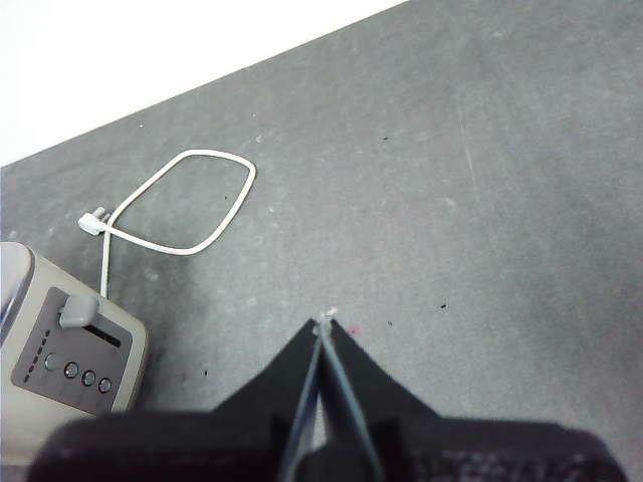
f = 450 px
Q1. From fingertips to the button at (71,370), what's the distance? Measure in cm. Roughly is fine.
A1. 34cm, roughly.

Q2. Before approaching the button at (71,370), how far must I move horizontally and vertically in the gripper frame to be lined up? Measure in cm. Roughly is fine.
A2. Move the gripper 21cm left and 17cm down.

